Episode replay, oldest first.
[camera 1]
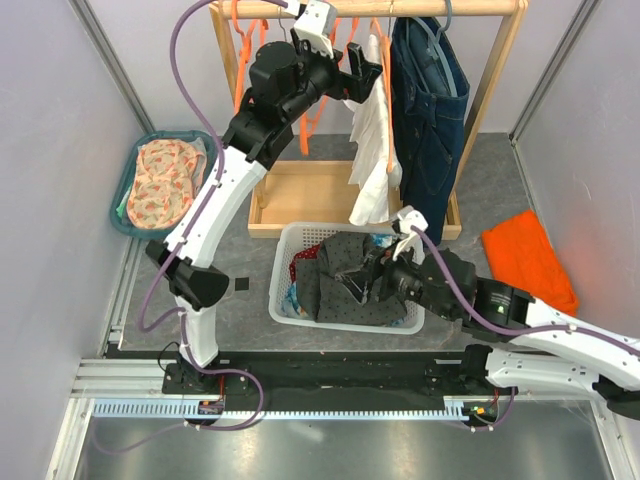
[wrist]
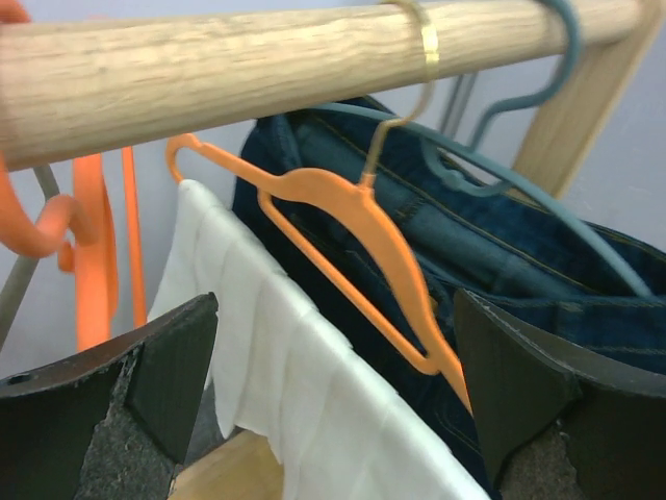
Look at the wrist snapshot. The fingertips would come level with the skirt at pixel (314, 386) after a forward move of 29 millimetres.
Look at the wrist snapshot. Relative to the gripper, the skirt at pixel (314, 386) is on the left.
